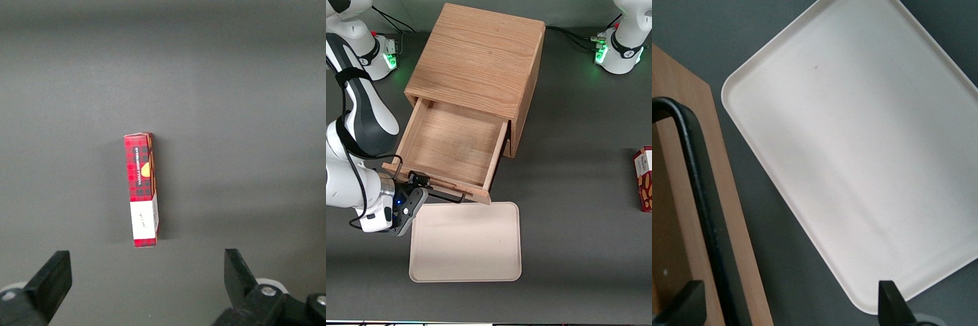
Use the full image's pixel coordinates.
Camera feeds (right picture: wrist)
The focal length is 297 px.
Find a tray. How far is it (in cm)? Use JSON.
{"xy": [887, 153], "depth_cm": 37.8}
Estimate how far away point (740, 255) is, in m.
0.241
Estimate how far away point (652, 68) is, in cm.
21.2
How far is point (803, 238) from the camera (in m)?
0.398
